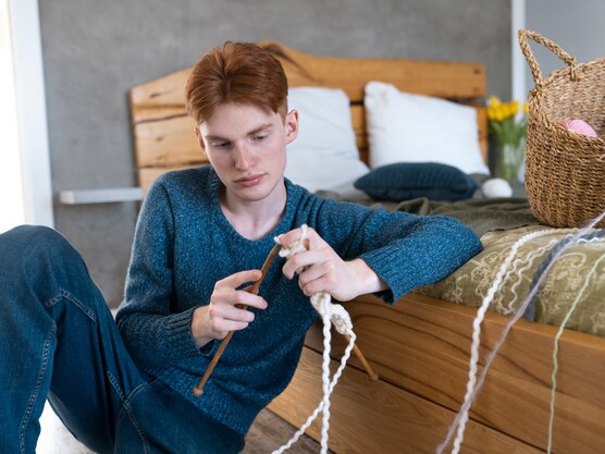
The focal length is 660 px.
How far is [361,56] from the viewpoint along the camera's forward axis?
2926 mm

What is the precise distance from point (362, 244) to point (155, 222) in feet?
1.23

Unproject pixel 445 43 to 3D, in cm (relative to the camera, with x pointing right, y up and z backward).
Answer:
(69, 89, -317)

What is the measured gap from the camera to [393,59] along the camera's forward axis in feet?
9.76

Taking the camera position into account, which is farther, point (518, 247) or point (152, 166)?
point (152, 166)

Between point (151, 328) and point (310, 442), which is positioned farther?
point (310, 442)

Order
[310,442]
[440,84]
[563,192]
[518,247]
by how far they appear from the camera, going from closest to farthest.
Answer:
[518,247]
[563,192]
[310,442]
[440,84]

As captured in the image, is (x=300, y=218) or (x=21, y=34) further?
(x=21, y=34)

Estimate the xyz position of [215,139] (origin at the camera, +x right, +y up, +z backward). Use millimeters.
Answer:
(-142, 143, -1078)

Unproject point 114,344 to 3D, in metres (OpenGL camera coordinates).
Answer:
(-0.30, -0.19, -1.06)

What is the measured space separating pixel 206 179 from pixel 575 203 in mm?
680

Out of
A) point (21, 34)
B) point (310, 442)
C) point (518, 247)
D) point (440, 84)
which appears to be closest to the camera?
point (518, 247)

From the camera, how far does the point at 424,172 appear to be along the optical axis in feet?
6.38

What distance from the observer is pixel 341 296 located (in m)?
0.95

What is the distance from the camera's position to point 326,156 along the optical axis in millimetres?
2378

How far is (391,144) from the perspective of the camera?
103 inches

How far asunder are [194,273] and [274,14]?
5.89 ft

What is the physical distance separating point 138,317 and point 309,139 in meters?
1.40

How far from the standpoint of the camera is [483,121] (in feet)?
10.4

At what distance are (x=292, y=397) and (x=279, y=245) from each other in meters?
0.68

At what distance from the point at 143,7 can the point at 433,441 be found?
1.94 meters

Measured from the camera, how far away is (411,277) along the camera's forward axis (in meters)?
1.00

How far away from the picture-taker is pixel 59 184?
2.33m
